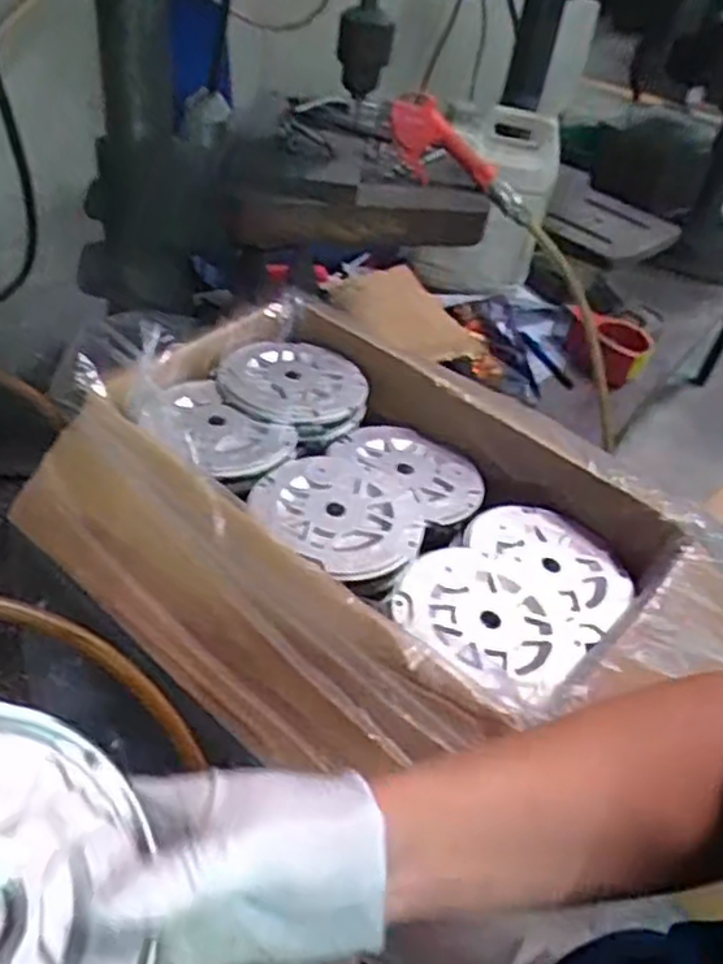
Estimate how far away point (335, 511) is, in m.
0.638
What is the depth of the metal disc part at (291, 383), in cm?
77.0
